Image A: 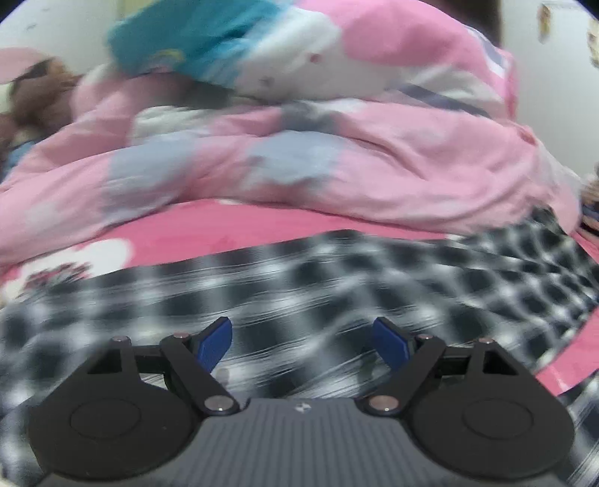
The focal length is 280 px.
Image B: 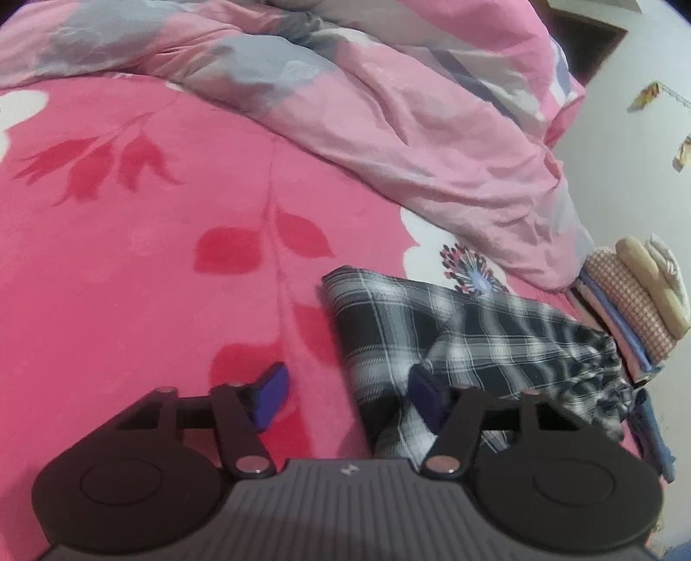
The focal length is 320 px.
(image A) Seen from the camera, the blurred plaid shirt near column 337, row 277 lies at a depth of twenty-eight centimetres.
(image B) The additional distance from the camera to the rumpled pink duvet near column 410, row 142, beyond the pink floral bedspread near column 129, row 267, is twenty-six centimetres.
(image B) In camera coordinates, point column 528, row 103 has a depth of forty-six centimetres.
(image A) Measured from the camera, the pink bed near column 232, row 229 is thirty-seven centimetres away.
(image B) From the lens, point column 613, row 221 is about one hundred twenty-two centimetres away.
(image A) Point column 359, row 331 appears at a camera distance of twenty centimetres.
